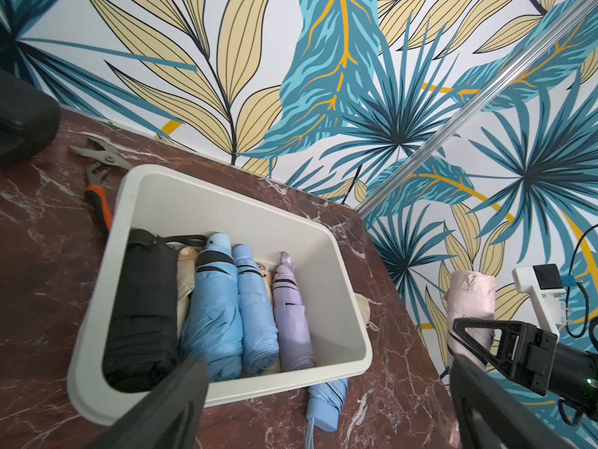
TCP approach offset of the off-white plastic storage box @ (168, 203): 21 cm
the off-white plastic storage box left-right relation to gripper: left
